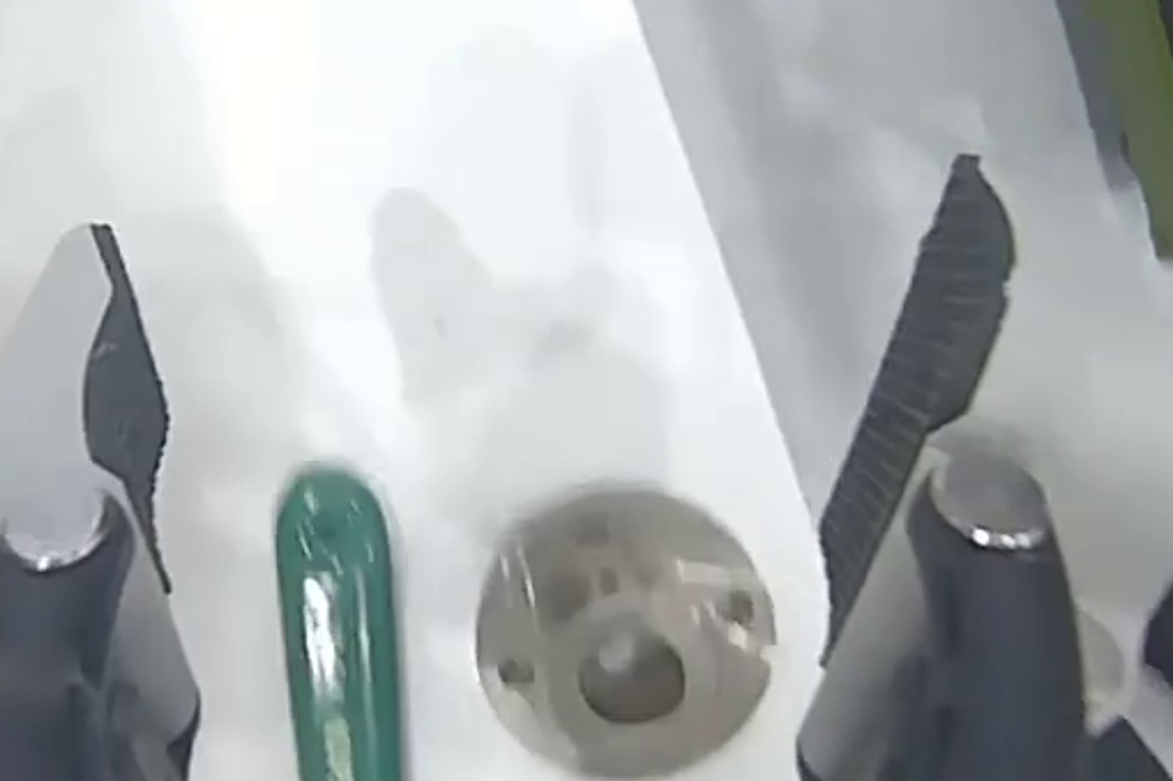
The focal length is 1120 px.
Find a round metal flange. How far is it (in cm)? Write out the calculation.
Location: (627, 627)
Edge pixels: (478, 632), (773, 632)
Size in the image = 773 - 478 = 295 px
Physical size ≈ 5.5 cm
Depth = focal length · physical size / size in the image = 1120 · 5.5 / 295 = 20.9 cm
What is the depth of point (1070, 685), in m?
0.076
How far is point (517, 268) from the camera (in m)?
0.210
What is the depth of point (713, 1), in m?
0.787
